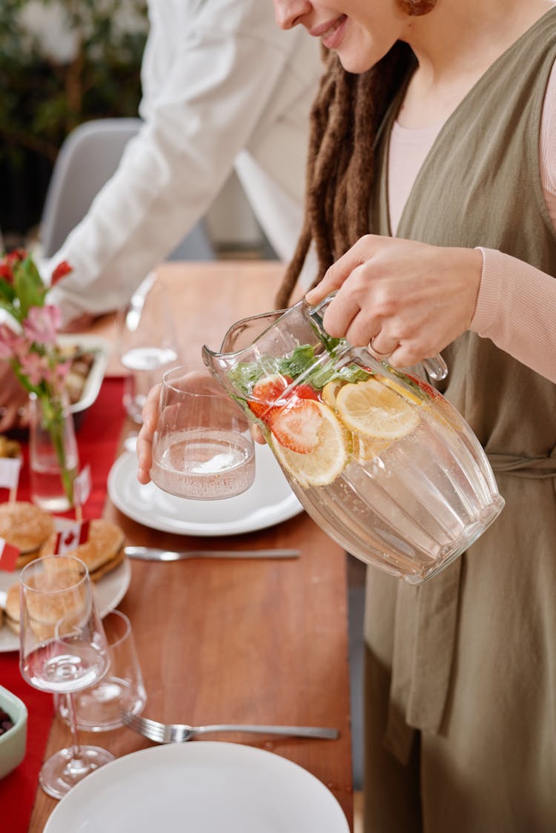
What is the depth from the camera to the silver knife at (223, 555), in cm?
138.0
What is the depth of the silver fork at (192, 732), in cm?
103.5
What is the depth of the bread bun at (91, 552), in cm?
128.0
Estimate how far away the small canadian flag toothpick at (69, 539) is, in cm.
123.8
